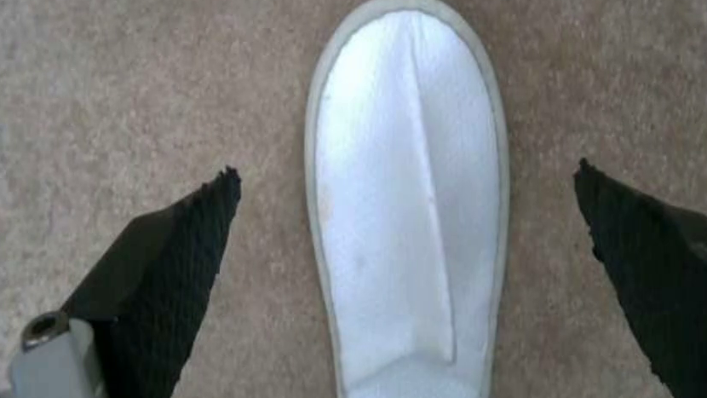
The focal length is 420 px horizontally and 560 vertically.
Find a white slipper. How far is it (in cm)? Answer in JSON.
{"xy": [408, 160], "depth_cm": 20.6}
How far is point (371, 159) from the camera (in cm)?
21.3
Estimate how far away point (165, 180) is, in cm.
24.6
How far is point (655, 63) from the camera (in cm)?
23.6
